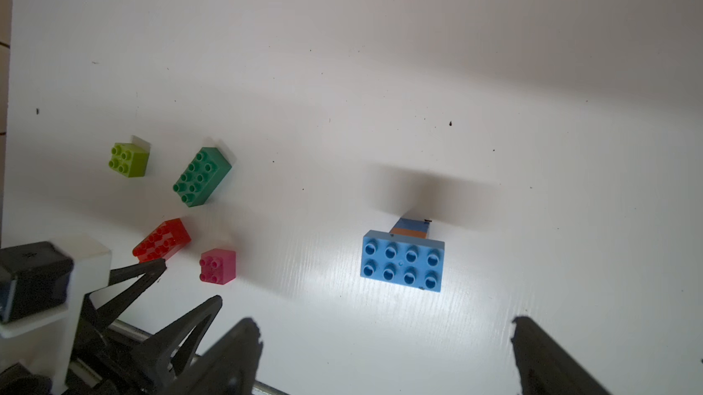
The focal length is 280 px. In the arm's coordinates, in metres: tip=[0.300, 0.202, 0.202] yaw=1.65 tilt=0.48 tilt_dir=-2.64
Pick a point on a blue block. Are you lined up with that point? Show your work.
Blue block: at (401, 259)
Going straight down, the gripper lands at: (413, 246)
Gap right in the picture ≈ -0.009 m
Gap up in the picture ≈ -0.010 m
Picture right, in the arm's axes = (cos(yaw), sin(yaw)) = (cos(1.65), sin(1.65)) = (-0.079, 0.997)
Picture up, in the arm's axes = (-sin(yaw), cos(yaw)) = (-0.997, -0.079)
Move = gap right × picture right + gap up × picture up = -0.009 × (-0.079, 0.997) + (-0.010) × (-0.997, -0.079) = (0.011, -0.008) m
New position = tip + move = (0.300, 0.202) + (0.011, -0.008) = (0.311, 0.194) m
Length of the move = √(0.011² + (-0.008)²) = 0.014 m
Lined up (within 0.02 m)? 0.014 < 0.02, so yes
